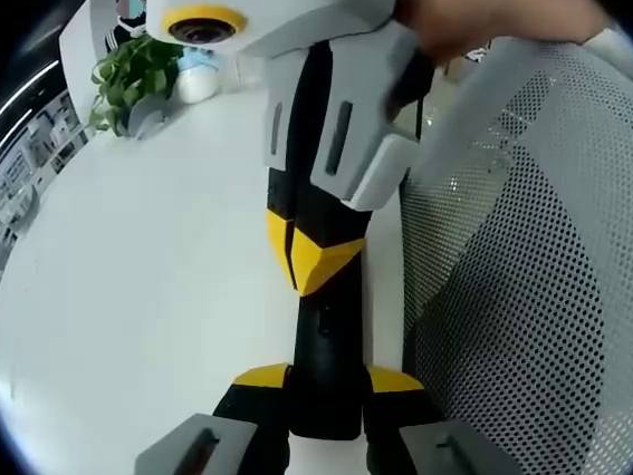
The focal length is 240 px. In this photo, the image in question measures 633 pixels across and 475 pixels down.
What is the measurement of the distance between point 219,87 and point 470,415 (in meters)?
0.75

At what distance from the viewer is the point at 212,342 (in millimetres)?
133

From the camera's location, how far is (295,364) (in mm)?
110

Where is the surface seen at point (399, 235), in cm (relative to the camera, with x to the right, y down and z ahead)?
(6.5, -0.1, 17.8)

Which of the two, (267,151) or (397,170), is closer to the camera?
(397,170)

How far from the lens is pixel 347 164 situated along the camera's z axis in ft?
0.25

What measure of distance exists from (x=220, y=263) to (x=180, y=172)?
180mm

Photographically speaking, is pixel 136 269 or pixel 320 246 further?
pixel 136 269

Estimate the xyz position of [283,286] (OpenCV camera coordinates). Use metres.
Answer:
(-0.023, 0.033, 0.158)

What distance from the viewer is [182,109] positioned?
1.502ft

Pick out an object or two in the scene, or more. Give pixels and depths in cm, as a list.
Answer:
- black remote (329, 351): 10.9 cm

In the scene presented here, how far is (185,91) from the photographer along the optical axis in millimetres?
466

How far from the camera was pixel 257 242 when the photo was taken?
0.597 feet

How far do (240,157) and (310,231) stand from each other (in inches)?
8.38

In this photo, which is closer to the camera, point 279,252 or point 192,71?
point 279,252

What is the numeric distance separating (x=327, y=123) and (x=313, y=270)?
6.8cm

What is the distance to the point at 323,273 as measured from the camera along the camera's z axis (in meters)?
0.12

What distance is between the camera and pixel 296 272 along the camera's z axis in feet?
0.42
